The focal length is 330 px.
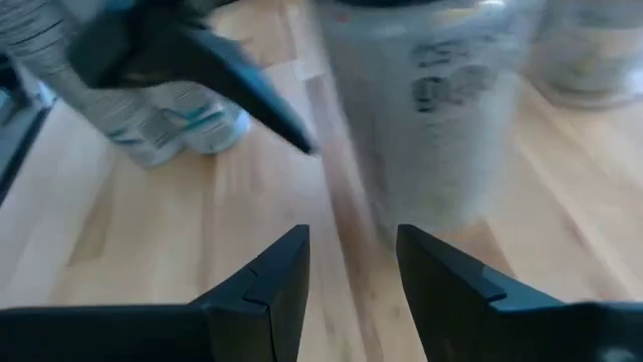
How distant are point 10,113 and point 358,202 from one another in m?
0.483

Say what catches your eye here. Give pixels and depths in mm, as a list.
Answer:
- can (432,120): 115 mm

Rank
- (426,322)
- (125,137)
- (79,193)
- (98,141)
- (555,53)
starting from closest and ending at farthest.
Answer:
(426,322)
(555,53)
(125,137)
(79,193)
(98,141)

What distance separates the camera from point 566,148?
8.17 inches

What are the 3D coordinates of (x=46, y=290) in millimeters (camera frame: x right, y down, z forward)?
(-209, 81, 241)

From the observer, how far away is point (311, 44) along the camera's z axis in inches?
13.53

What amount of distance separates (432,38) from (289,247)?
7.1 cm

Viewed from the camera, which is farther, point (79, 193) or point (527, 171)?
point (79, 193)

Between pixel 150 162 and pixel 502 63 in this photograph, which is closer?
pixel 502 63

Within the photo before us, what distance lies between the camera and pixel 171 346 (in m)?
0.037

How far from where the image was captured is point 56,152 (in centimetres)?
34.4

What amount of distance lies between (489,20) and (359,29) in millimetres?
37

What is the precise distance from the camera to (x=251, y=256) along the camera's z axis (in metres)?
0.217

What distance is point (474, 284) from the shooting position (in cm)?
6.5

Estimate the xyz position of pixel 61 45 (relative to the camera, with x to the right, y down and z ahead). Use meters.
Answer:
(-0.163, -0.083, 0.198)

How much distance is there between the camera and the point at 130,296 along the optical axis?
0.726 ft

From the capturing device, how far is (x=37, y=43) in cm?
19.3

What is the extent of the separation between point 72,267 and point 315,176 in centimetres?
19.9
